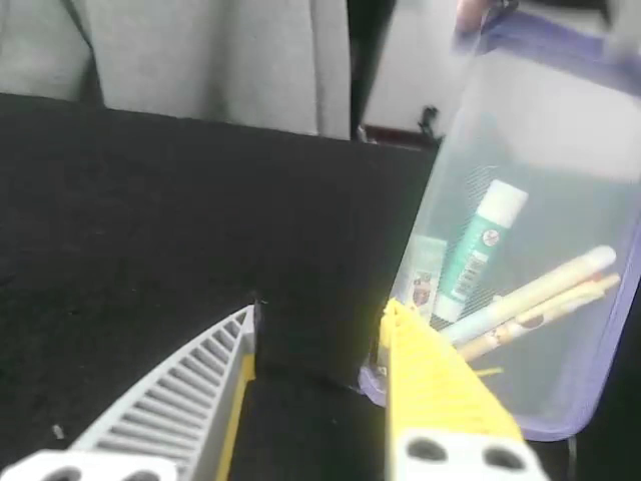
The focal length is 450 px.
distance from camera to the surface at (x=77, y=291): 30.2 centimeters
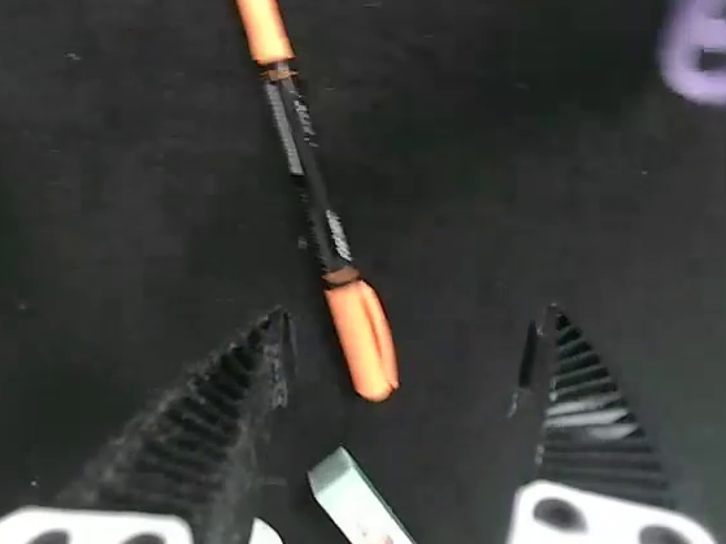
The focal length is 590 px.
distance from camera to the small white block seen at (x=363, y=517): 21.5 centimeters
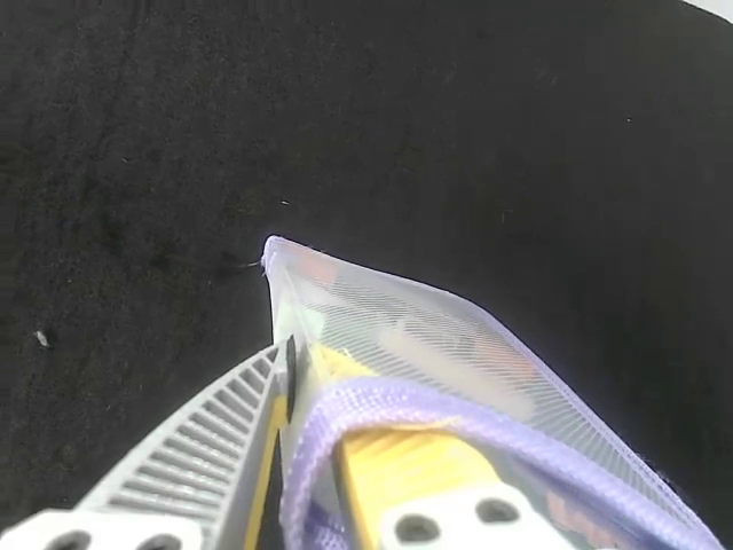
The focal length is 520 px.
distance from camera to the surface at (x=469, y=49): 32.2 centimeters
